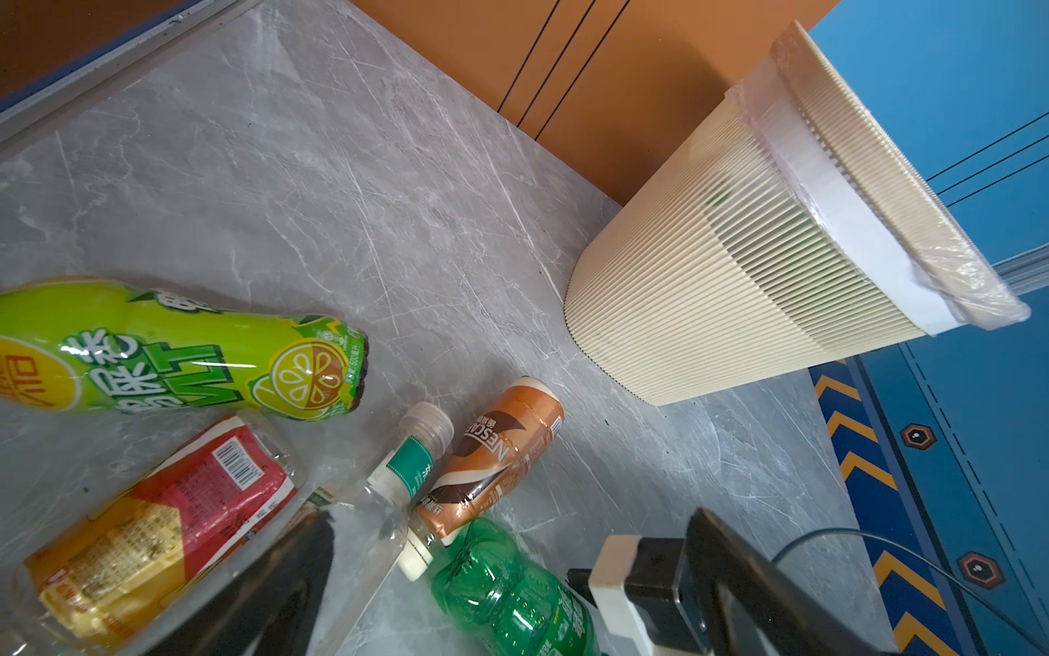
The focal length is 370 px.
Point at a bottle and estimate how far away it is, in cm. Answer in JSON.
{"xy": [100, 343], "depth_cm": 18.2}
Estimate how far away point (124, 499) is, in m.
0.173
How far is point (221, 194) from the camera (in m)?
0.306
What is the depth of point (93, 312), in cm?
18.3
